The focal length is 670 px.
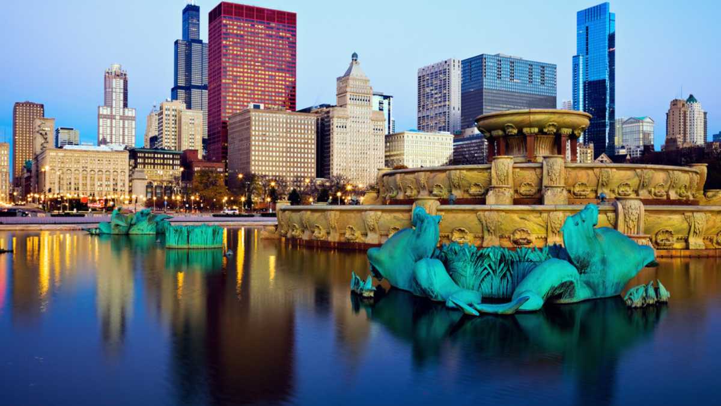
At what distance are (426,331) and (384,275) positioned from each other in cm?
421

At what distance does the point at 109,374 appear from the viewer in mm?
7957

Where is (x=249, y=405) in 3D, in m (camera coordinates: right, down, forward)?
(-1.14, 2.08, 6.87)

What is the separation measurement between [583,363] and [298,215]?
19.9 meters

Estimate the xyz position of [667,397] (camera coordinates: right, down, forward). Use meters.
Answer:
(3.35, 2.12, 7.29)

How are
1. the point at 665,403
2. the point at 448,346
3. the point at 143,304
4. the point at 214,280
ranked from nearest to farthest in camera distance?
the point at 665,403 < the point at 448,346 < the point at 143,304 < the point at 214,280

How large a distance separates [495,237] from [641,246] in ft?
23.8

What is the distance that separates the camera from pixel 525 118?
29062 millimetres

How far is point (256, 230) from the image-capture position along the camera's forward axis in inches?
1617

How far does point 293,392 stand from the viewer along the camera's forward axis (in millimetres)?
7316

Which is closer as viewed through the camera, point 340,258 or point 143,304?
point 143,304

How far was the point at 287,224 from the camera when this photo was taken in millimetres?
28953

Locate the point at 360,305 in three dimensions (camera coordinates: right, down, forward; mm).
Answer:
(6, 1928, 12609)

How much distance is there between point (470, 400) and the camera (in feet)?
23.3

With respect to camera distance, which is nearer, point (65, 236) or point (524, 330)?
point (524, 330)

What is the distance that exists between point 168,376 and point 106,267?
11914mm

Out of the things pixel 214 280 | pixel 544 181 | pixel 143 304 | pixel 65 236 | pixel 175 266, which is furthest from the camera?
pixel 65 236

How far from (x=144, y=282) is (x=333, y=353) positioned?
8103 mm

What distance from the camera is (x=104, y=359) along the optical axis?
28.2ft

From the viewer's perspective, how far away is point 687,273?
16.8 m

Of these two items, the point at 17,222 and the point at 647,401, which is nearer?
the point at 647,401

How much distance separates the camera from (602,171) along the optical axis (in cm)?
2366

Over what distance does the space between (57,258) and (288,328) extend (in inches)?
545
